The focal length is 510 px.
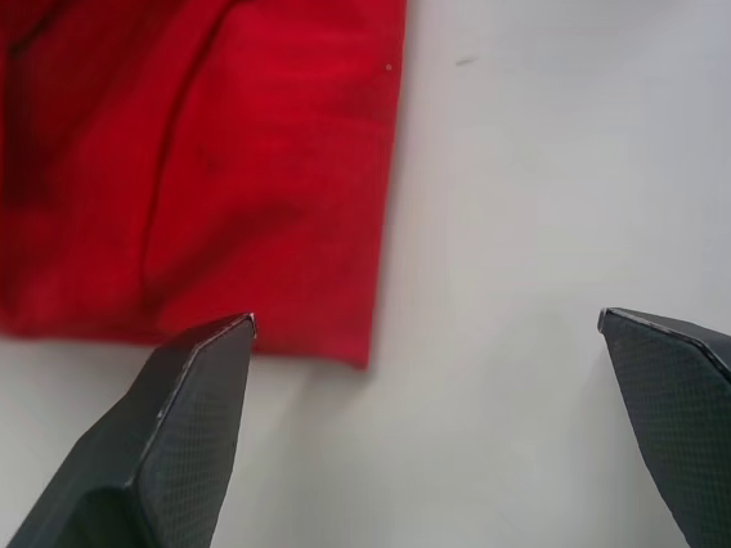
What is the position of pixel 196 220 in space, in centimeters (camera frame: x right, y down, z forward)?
(-3.9, -1.2, 11.9)

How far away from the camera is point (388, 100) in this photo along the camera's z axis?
0.129m

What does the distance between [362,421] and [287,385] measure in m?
0.019

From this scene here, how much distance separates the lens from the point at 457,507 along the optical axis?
103 mm

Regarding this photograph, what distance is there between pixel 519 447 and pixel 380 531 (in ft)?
0.112

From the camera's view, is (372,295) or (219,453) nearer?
(219,453)

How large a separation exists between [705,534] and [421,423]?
55 mm

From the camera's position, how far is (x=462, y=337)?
113 mm

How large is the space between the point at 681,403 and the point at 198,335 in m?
0.074

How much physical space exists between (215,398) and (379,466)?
4.7 centimetres

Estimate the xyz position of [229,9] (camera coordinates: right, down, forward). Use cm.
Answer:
(-3.6, -7.0, 13.5)

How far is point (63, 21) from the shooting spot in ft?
0.409

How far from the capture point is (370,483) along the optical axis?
0.108m

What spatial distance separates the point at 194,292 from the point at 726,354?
101 millimetres

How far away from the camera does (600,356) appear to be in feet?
0.337

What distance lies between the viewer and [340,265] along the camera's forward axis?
0.370ft

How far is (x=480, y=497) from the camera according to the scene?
0.103 meters

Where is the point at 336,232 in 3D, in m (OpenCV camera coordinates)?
(-0.007, -0.010, 0.117)

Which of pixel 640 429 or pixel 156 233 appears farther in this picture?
pixel 156 233

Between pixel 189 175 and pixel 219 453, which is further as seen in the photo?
pixel 189 175

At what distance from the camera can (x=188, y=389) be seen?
0.068 m
